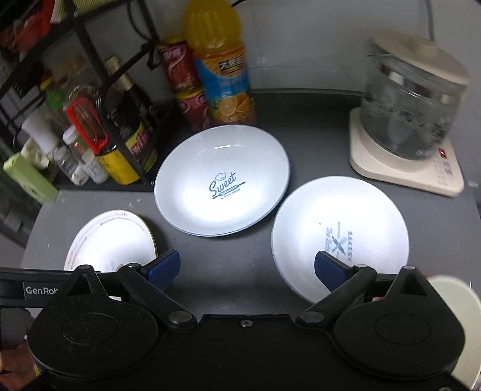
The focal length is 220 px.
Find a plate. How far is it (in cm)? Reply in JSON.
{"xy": [226, 177], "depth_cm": 34.3}
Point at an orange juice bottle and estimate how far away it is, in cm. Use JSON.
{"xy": [212, 27], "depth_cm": 22.7}
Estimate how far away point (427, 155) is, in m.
0.234
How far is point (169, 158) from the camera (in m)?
0.342
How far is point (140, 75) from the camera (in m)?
0.352
